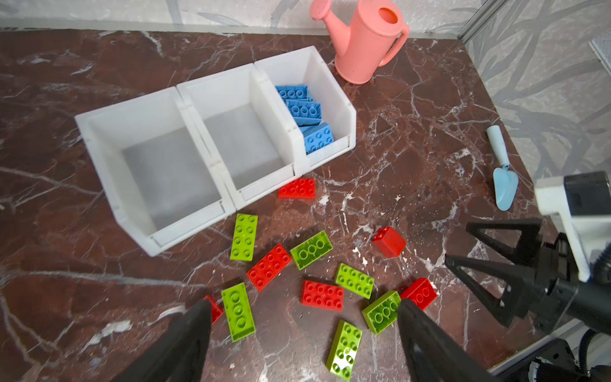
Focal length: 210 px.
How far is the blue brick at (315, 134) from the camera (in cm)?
34.4
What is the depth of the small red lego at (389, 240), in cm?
33.6
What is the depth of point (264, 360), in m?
0.303
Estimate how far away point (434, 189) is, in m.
0.460
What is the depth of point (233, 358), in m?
0.295
